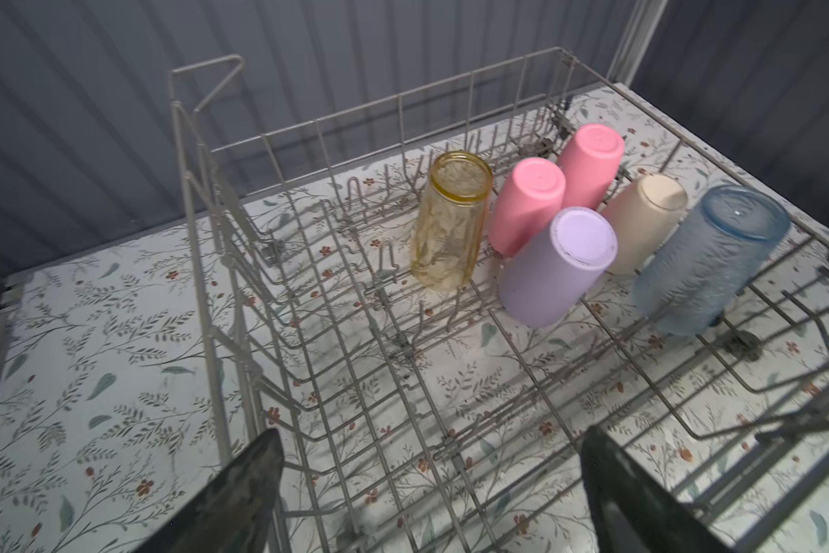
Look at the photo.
**Which side of the frame, left or right, would you cut away to lose the blue tumbler while keeping the lilac cup at <567, 254>?
a) left
b) right**
b

**If the image is rotated 180 degrees, which side of the lilac cup at <567, 254> does the blue tumbler end up on: left or right?
a) left
b) right**
a

